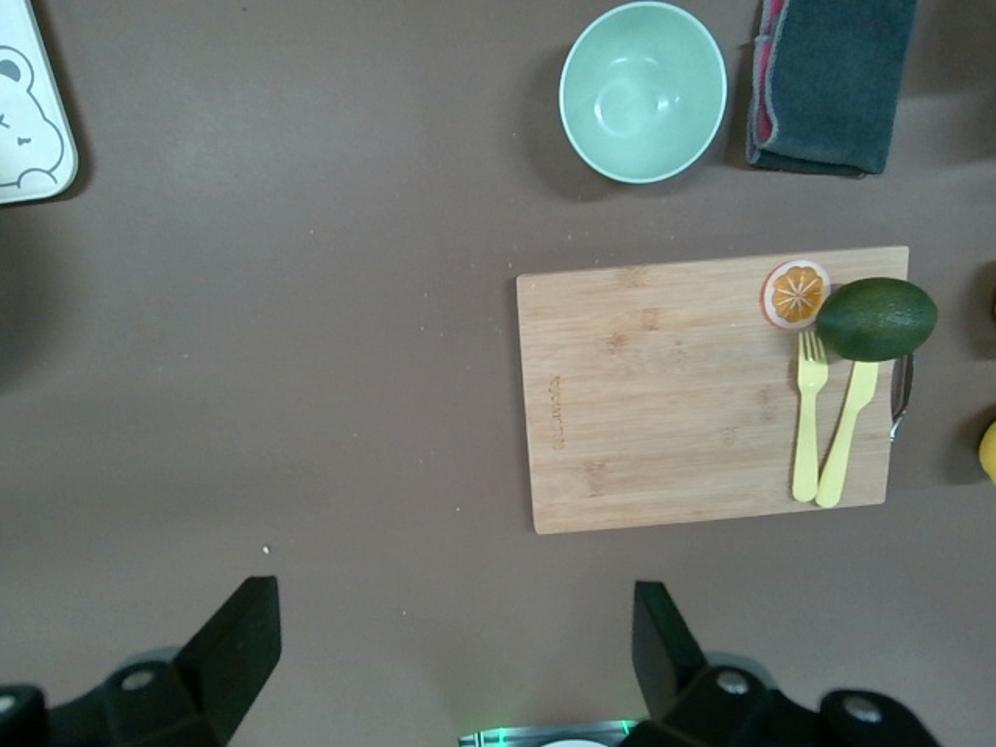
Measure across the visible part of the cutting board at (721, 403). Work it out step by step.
Actual span ≈ 23.8 cm
Opposite edges: (710, 260), (731, 517)
Span in the image = √((731 − 710)² + (517 − 260)²) = 258 px
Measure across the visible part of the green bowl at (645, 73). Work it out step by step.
Actual span ≈ 11.9 cm
Opposite edges: (559, 92), (725, 92)
Span in the image = 725 − 559 = 166 px
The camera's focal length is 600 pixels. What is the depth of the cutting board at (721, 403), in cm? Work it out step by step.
Distance from the camera = focal length × actual span / span in the image = 600 × 23.8 / 258 = 55.3 cm
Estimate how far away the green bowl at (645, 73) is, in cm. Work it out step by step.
Distance from the camera = focal length × actual span / span in the image = 600 × 11.9 / 166 = 43.0 cm
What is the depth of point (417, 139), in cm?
48.1
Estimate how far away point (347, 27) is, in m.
0.460
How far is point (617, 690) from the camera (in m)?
0.618
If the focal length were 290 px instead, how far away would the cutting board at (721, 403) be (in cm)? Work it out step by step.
Distance from the camera = focal length × actual span / span in the image = 290 × 23.8 / 258 = 26.8 cm
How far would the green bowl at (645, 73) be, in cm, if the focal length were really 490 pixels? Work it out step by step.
Distance from the camera = focal length × actual span / span in the image = 490 × 11.9 / 166 = 35.1 cm
